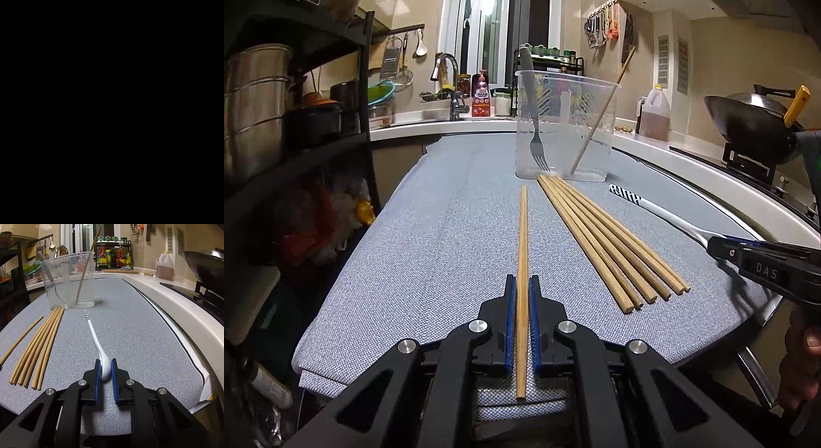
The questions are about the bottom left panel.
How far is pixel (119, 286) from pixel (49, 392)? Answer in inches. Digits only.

20.7

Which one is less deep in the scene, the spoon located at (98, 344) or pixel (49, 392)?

pixel (49, 392)

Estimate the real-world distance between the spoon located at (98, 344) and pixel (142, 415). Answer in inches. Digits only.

4.7

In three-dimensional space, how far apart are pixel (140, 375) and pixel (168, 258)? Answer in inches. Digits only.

34.1

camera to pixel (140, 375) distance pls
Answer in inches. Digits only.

4.7

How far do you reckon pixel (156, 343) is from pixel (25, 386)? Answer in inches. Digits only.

8.1

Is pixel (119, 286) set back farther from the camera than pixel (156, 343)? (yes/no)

Yes

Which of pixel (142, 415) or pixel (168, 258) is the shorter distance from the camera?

pixel (142, 415)

